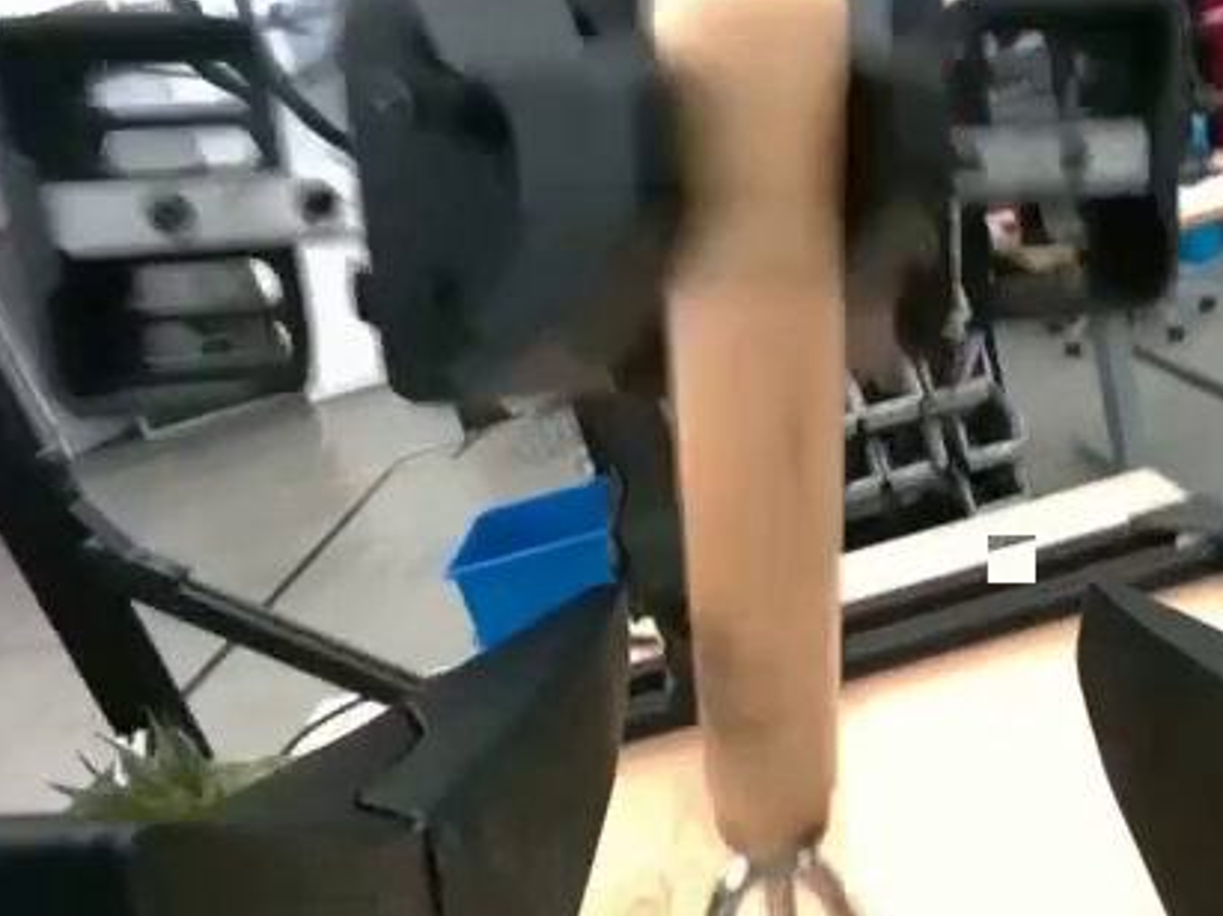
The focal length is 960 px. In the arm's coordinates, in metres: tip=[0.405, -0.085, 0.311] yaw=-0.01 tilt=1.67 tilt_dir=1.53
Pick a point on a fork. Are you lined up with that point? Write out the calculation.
Fork: pixel (751, 391)
Where the gripper would land, going straight down: (847, 620)
Error right in the picture ≈ -0.004 m
Error up in the picture ≈ -0.012 m (measured in the arm's xy plane; from this camera angle, the point appears above the landing spot)
Picture right, in the arm's axes = (cos(yaw), sin(yaw)) = (cos(-0.01), sin(-0.01)) = (1.000, -0.010)
Picture up, in the arm's axes = (-sin(yaw), cos(yaw)) = (0.010, 1.000)
Move = error right × picture right + error up × picture up = -0.004 × (1.000, -0.010) + (-0.012) × (0.010, 1.000) = (-0.004, -0.012) m
Goal = tip + move = (0.405, -0.085) + (-0.004, -0.012) = (0.401, -0.097) m
Distance to move = √((-0.004)² + (-0.012)²) = 0.013 m
Lined up (within 0.02 m)? 0.013 < 0.02, so yes
